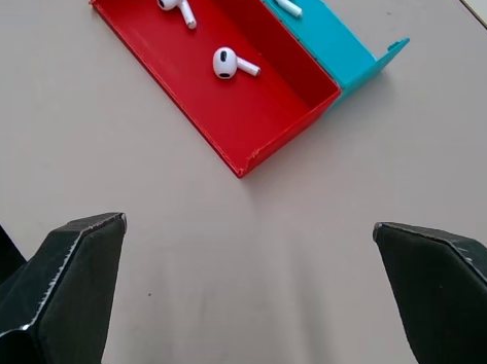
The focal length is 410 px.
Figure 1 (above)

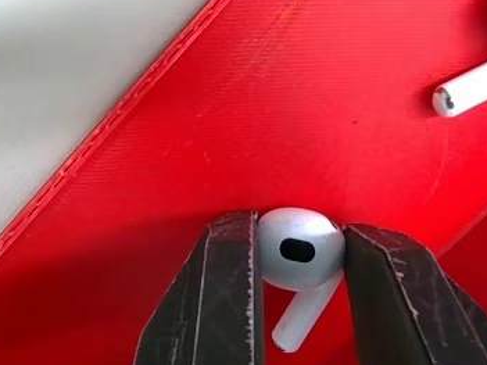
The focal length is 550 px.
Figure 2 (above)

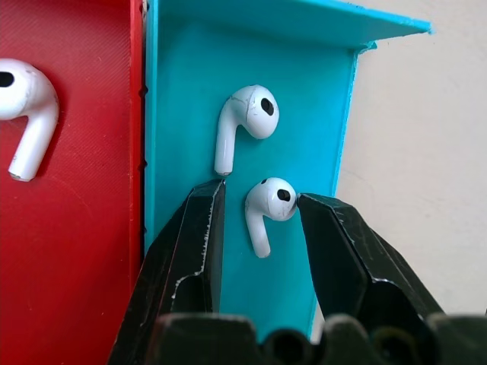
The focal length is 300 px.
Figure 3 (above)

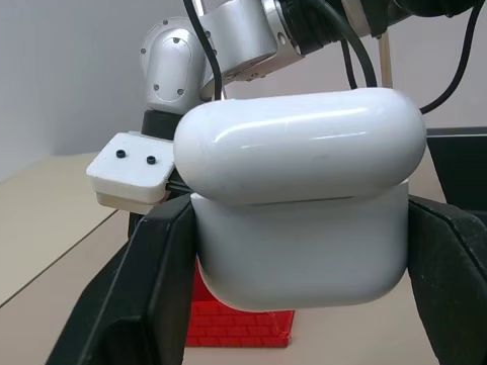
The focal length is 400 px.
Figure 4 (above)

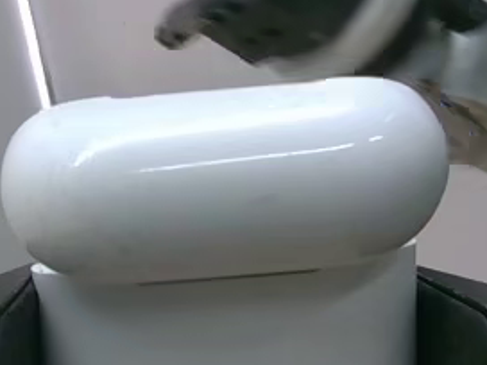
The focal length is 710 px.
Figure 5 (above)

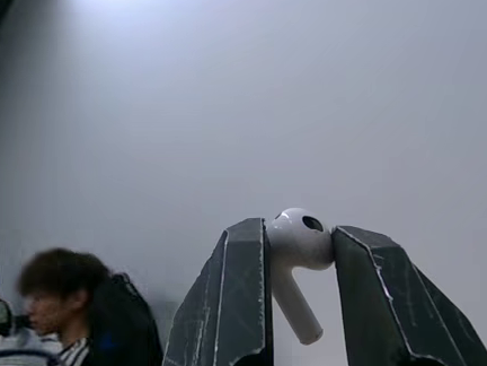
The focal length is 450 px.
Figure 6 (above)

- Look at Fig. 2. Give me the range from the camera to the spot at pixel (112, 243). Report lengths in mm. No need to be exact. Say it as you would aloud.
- one hundred three millimetres
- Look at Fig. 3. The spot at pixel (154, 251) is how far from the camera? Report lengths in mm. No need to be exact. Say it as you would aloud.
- seventy-two millimetres
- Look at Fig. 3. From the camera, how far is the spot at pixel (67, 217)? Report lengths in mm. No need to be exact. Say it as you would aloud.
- ninety-five millimetres
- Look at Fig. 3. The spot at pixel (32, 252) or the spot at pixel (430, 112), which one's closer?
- the spot at pixel (32, 252)
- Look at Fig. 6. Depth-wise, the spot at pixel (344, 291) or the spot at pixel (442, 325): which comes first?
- the spot at pixel (442, 325)
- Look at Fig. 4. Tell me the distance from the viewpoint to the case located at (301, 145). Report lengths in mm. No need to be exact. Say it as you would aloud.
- seventy-three millimetres
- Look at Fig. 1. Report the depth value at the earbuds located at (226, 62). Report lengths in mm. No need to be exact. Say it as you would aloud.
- two hundred fifty-eight millimetres
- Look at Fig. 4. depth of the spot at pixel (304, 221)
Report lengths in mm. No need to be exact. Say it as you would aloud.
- eighty-seven millimetres
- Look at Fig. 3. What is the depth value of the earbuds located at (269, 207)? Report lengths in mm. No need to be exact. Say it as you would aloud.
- one hundred two millimetres
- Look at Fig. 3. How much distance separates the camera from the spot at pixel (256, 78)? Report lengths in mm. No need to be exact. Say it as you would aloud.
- one hundred millimetres
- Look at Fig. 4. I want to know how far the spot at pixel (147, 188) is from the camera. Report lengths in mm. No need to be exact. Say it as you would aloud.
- two hundred eighteen millimetres
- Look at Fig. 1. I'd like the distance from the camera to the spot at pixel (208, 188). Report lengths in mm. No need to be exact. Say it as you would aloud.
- two hundred thirty-eight millimetres
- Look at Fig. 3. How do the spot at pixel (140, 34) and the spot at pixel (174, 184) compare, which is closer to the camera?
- the spot at pixel (140, 34)
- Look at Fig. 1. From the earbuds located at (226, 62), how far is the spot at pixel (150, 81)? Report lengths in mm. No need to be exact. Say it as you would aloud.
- forty-nine millimetres
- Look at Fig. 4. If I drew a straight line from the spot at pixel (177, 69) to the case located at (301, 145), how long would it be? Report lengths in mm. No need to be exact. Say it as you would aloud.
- two hundred twenty-five millimetres
